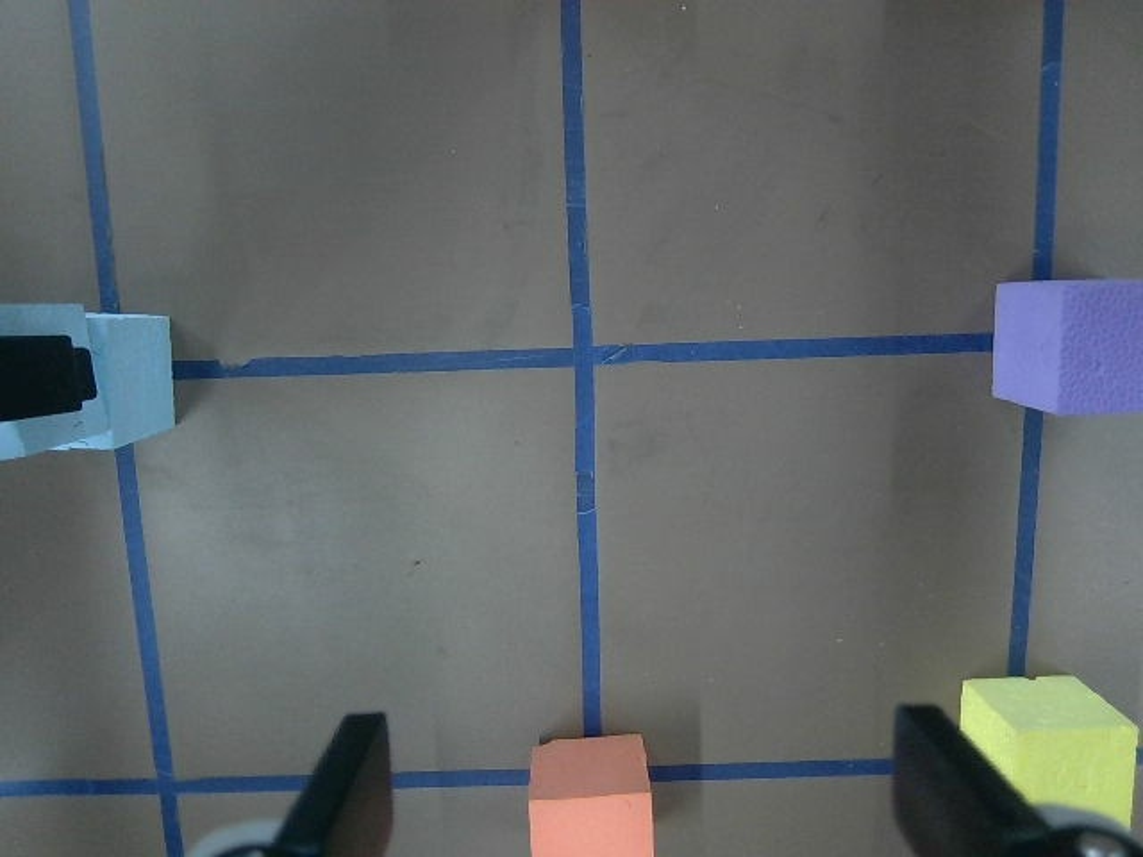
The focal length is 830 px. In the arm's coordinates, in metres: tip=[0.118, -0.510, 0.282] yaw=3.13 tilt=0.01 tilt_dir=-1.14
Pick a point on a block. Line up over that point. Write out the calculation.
Block: at (590, 790)
Where the gripper would land: (601, 482)
Offset right in the picture ≈ -0.009 m
Offset up in the picture ≈ -0.148 m
Picture right, in the arm's axes = (cos(yaw), sin(yaw)) = (cos(3.13), sin(3.13)) = (-1.000, 0.012)
Picture up, in the arm's axes = (-sin(yaw), cos(yaw)) = (-0.012, -1.000)
Move = offset right · picture right + offset up · picture up = -0.009 · (-1.000, 0.012) + (-0.148) · (-0.012, -1.000) = (0.011, 0.148) m
Goal = tip + move = (0.118, -0.510) + (0.011, 0.148) = (0.129, -0.362) m
Length of the move = √(0.011² + 0.148²) = 0.148 m
Lined up before the move (within 0.02 m)? 0.148 ≥ 0.02, so no
